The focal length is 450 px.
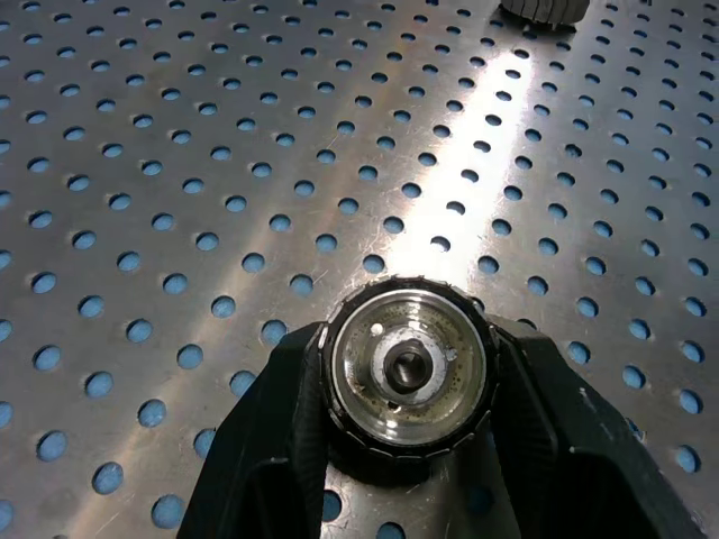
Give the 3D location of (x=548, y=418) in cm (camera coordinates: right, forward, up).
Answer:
(3.0, 7.0, -2.3)

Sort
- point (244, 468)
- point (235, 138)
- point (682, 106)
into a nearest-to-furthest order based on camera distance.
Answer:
1. point (244, 468)
2. point (235, 138)
3. point (682, 106)

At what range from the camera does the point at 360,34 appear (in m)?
0.191

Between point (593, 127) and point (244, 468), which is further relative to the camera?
point (593, 127)

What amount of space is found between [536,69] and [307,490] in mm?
191

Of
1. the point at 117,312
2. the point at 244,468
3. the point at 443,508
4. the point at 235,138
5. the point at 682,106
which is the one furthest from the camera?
the point at 682,106

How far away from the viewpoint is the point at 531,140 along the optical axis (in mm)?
169

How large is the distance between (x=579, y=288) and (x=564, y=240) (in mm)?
17

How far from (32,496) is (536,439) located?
0.105 meters

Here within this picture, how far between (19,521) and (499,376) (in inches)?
4.17

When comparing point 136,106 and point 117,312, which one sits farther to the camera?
point 136,106

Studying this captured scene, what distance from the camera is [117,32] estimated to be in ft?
0.585

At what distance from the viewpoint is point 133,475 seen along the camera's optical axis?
99 mm

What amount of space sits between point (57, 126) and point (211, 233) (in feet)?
0.240

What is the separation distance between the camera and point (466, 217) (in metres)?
0.144

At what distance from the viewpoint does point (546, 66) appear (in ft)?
0.630

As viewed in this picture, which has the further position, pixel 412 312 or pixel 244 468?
pixel 412 312

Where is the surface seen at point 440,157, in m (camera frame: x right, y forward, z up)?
(0.029, 0.157, 0.041)

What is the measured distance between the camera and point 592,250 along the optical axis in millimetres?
141

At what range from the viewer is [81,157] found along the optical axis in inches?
5.69

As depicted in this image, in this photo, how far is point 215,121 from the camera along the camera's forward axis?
15.7 cm

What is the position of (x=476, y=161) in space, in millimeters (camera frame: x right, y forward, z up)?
(42, 158, 40)

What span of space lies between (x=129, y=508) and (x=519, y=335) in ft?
0.302
